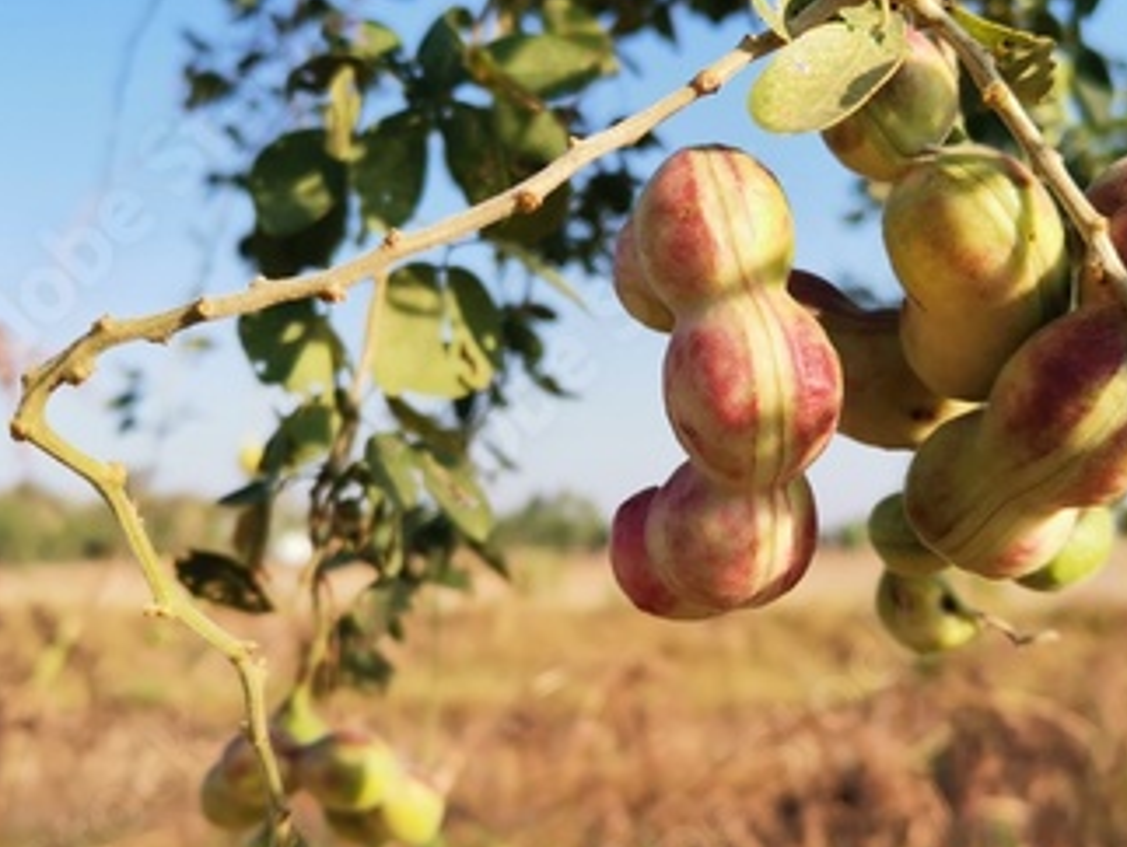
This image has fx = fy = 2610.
- range the spot at pixel (1044, 288) to the fruit pod cluster at (722, 390): 4 centimetres
- distance from camera to the small green leaflet at (827, 71): 31 centimetres
- the green unripe pod at (974, 264) z-depth: 32 centimetres
- camera-to-fruit stem at (1072, 211) distance: 31 centimetres
- the green unripe pod at (974, 264) / the fruit stem at (1072, 211) distance: 2 centimetres
- depth reading for the fruit pod cluster at (722, 390): 32 centimetres
- the small green leaflet at (827, 71)–the spot at pixel (974, 281) distance: 3 centimetres
